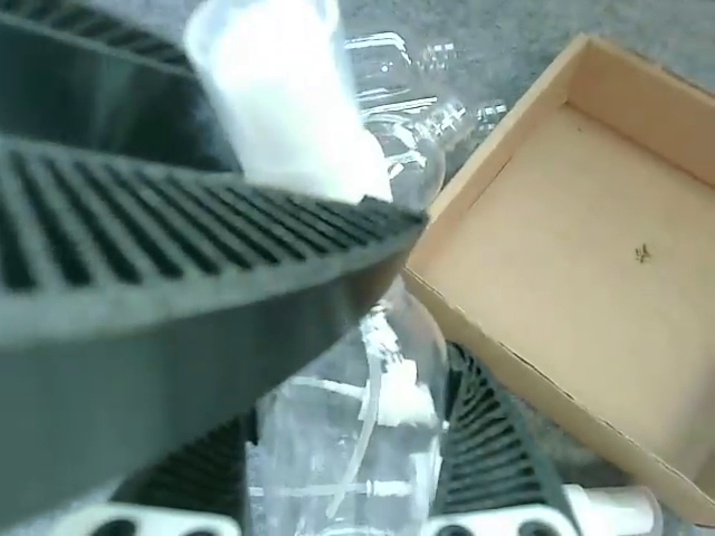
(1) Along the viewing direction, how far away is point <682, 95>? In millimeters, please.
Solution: 227
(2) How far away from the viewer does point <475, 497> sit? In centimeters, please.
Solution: 8.2
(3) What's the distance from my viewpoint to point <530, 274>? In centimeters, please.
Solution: 23.2
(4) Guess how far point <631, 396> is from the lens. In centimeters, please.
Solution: 21.1
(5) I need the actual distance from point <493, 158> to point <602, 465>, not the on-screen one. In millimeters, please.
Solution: 136
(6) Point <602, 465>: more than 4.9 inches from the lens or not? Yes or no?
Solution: Yes.
